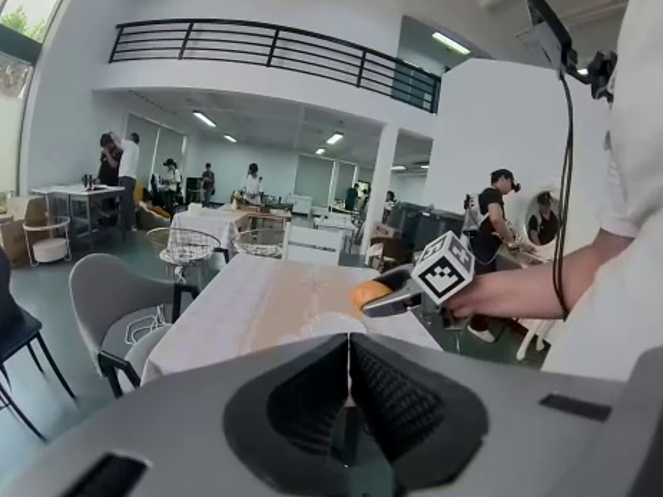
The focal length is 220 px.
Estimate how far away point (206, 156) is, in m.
5.518
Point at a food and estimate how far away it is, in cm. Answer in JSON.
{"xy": [365, 292], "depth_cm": 37.9}
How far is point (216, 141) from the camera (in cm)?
547.0
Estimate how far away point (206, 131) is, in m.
5.289
